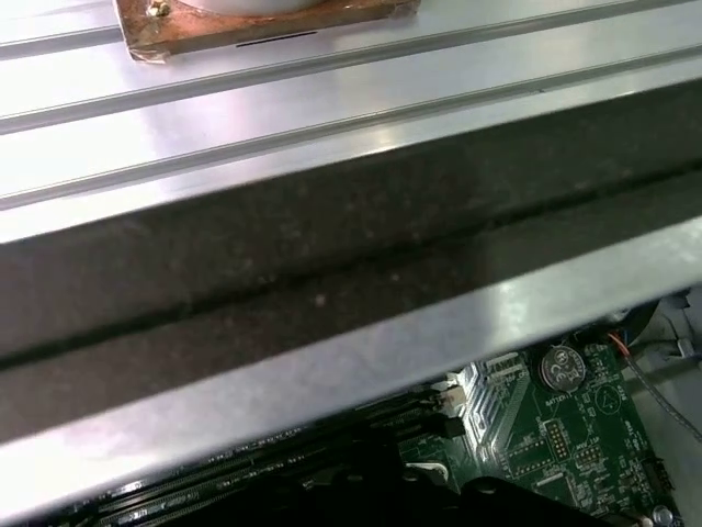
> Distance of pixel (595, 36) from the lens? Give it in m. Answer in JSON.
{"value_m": 0.263}
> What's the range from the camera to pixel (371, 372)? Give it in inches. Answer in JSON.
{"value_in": 1.3}
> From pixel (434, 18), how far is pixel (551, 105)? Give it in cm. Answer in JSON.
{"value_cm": 8.4}
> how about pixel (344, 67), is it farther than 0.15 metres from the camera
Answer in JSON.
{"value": true}
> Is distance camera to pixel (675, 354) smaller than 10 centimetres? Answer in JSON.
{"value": false}
